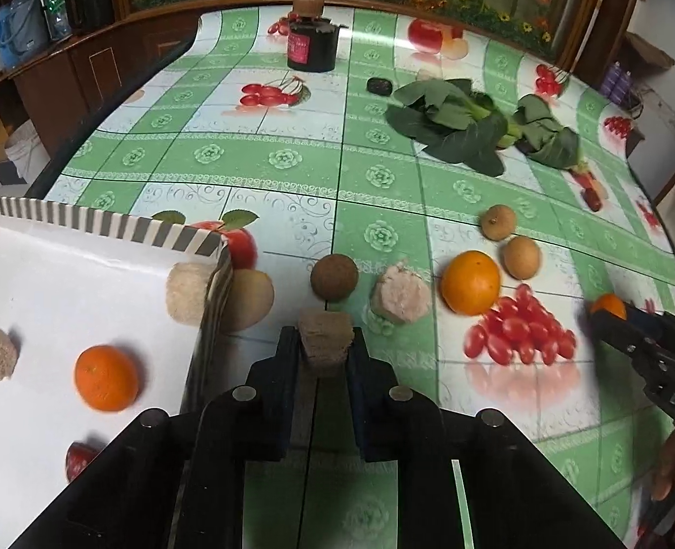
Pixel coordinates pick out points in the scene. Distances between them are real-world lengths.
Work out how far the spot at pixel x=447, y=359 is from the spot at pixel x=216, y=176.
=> 18 cm
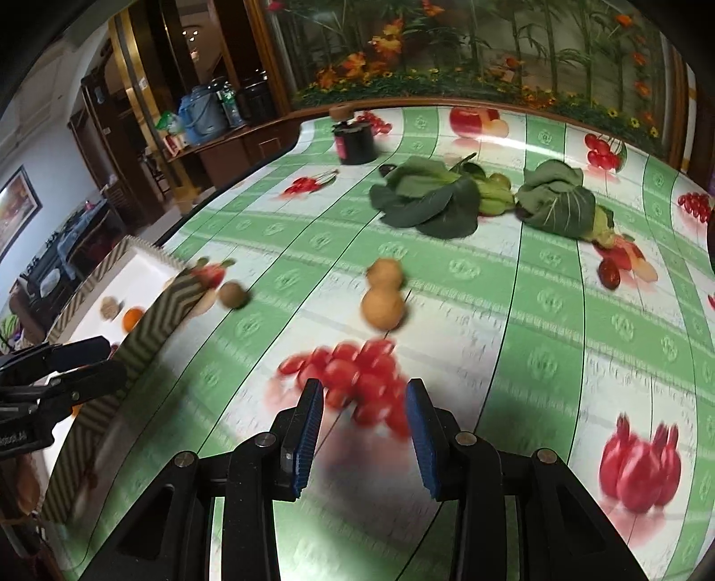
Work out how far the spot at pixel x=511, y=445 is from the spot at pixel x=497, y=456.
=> 7 cm
